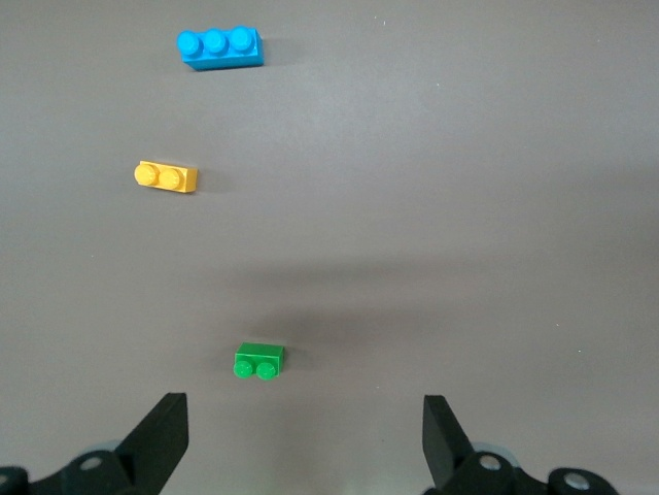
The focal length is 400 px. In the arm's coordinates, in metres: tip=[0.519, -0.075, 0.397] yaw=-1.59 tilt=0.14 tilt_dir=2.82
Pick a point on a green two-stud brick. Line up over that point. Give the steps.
Green two-stud brick: at (259, 361)
Going straight down, the gripper lands at: (336, 233)
Gap right in the picture ≈ -0.109 m
Gap up in the picture ≈ -0.169 m
Picture right, in the arm's axes = (cos(yaw), sin(yaw)) = (cos(-1.59), sin(-1.59)) = (-0.019, -1.000)
Picture up, in the arm's axes = (-sin(yaw), cos(yaw)) = (1.000, -0.019)
Move = gap right × picture right + gap up × picture up = -0.109 × (-0.019, -1.000) + (-0.169) × (1.000, -0.019) = (-0.167, 0.112) m
Goal = tip + move = (0.519, -0.075) + (-0.167, 0.112) = (0.352, 0.037) m
Length of the move = √((-0.167)² + 0.112²) = 0.201 m
Lined up already (within 0.02 m)? 0.201 ≥ 0.02, so no
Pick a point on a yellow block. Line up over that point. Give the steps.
Yellow block: at (166, 177)
Going straight down, the gripper lands at: (336, 233)
Gap right in the picture ≈ -0.212 m
Gap up in the picture ≈ 0.083 m
Picture right, in the arm's axes = (cos(yaw), sin(yaw)) = (cos(-1.59), sin(-1.59)) = (-0.019, -1.000)
Picture up, in the arm's axes = (-sin(yaw), cos(yaw)) = (1.000, -0.019)
Move = gap right × picture right + gap up × picture up = -0.212 × (-0.019, -1.000) + 0.083 × (1.000, -0.019) = (0.087, 0.210) m
Goal = tip + move = (0.519, -0.075) + (0.087, 0.210) = (0.606, 0.135) m
Length of the move = √(0.087² + 0.210²) = 0.227 m
Lined up already (within 0.02 m)? 0.227 ≥ 0.02, so no
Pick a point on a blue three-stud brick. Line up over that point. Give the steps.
Blue three-stud brick: at (219, 47)
Going straight down, the gripper lands at: (336, 233)
Gap right in the picture ≈ -0.132 m
Gap up in the picture ≈ 0.232 m
Picture right, in the arm's axes = (cos(yaw), sin(yaw)) = (cos(-1.59), sin(-1.59)) = (-0.019, -1.000)
Picture up, in the arm's axes = (-sin(yaw), cos(yaw)) = (1.000, -0.019)
Move = gap right × picture right + gap up × picture up = -0.132 × (-0.019, -1.000) + 0.232 × (1.000, -0.019) = (0.235, 0.128) m
Goal = tip + move = (0.519, -0.075) + (0.235, 0.128) = (0.754, 0.053) m
Length of the move = √(0.235² + 0.128²) = 0.268 m
Lined up already (within 0.02 m)? 0.268 ≥ 0.02, so no
